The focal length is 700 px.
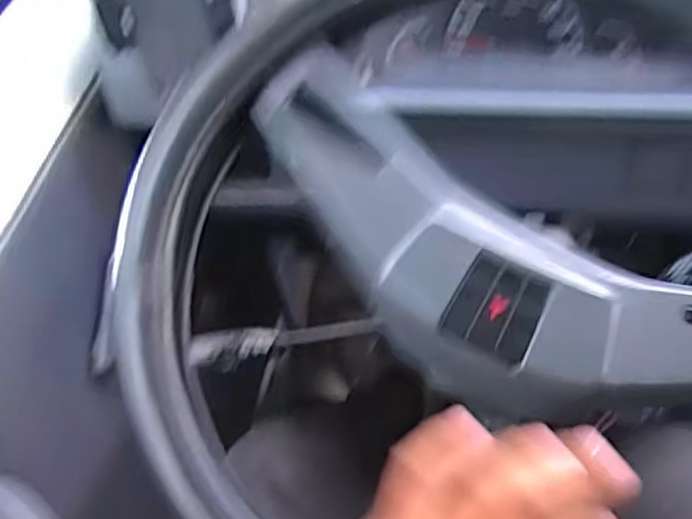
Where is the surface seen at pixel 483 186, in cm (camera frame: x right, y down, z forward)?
(12.1, -6.2, 61.3)

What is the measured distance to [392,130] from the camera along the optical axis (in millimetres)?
408

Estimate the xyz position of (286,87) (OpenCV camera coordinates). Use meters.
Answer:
(-0.028, -0.090, 0.411)

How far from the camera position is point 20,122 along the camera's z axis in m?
0.588

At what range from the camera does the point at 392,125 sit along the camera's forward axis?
0.410 meters

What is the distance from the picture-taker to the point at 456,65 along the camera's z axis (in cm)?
59.4

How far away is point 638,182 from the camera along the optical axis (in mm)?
587

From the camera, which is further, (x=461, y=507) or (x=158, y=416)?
(x=158, y=416)

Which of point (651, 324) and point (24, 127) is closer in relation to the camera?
point (651, 324)

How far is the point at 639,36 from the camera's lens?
549 mm

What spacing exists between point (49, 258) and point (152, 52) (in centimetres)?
16.4

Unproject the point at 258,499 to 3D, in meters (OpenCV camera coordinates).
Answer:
(-0.064, 0.182, 0.534)

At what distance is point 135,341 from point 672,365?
0.926 feet

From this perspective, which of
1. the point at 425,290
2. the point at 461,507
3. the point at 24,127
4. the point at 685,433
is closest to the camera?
the point at 461,507

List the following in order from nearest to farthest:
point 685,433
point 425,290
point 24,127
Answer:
point 425,290 → point 685,433 → point 24,127

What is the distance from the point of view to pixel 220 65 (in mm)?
403

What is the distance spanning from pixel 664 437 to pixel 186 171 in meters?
0.356

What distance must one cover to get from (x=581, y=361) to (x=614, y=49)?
30.0cm

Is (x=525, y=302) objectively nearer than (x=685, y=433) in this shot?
Yes

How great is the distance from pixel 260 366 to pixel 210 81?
605 mm

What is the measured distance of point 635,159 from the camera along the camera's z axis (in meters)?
0.581

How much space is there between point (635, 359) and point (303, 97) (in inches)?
9.05

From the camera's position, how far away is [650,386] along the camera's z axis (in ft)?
1.159
